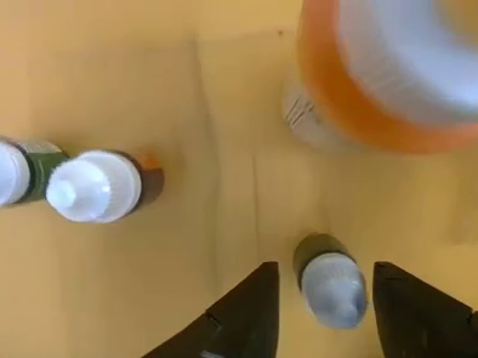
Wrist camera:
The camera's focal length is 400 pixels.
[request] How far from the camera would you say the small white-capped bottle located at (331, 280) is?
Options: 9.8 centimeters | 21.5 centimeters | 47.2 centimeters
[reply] 9.8 centimeters
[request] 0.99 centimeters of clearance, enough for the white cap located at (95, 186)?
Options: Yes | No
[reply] No
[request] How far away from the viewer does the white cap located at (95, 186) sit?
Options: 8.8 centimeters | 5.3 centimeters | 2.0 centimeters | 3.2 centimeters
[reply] 8.8 centimeters
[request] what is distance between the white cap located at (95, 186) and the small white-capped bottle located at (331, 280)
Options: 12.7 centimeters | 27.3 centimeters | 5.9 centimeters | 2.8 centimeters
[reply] 5.9 centimeters
